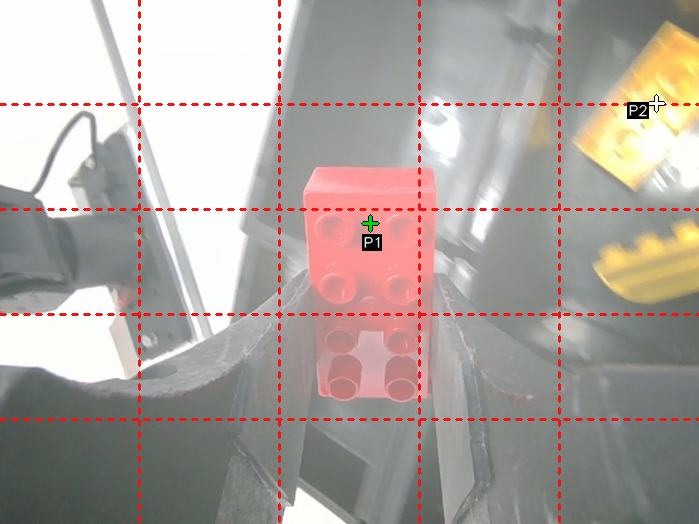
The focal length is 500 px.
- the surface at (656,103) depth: 220 mm.
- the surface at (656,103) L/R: Right.
